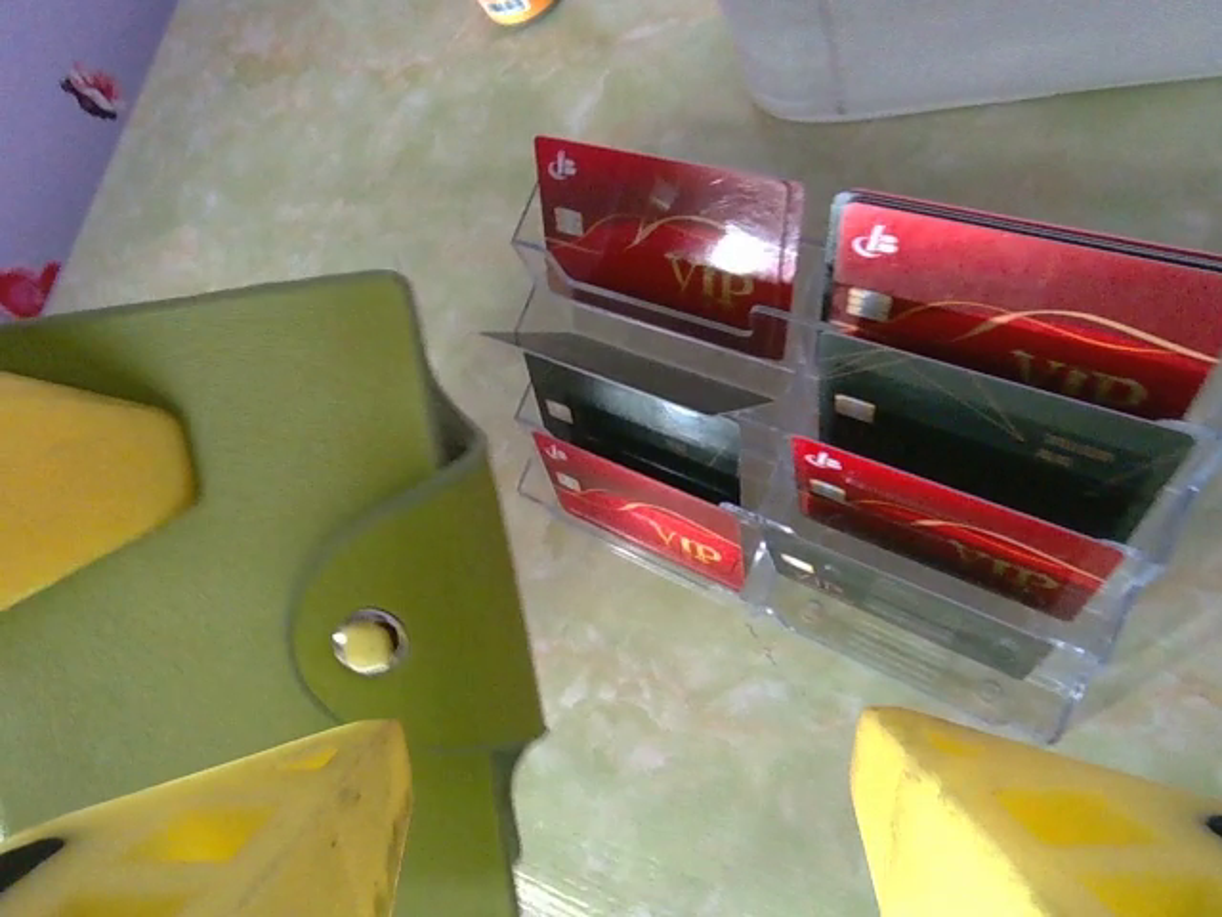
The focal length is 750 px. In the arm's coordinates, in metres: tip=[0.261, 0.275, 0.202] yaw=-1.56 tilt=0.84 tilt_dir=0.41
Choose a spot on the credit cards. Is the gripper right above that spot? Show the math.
Credit cards: at (667, 239)
Spot straight below the gripper: (846, 720)
Error right in the image ≈ -0.023 m
Error up in the image ≈ 0.139 m
Image right, in the arm's axes = (cos(yaw), sin(yaw)) = (cos(-1.56), sin(-1.56)) = (0.011, -1.000)
Image up, in the arm's axes = (-sin(yaw), cos(yaw)) = (1.000, 0.011)
Move = error right * image right + error up * image up = -0.023 * (0.011, -1.000) + 0.139 * (1.000, 0.011) = (0.139, 0.025) m
New position = tip + move = (0.261, 0.275) + (0.139, 0.025) = (0.400, 0.300) m
Distance to move = sqrt(0.139^2 + 0.025^2) = 0.141 m
Lined up (within 0.02 m)? 0.141 >= 0.02, so no
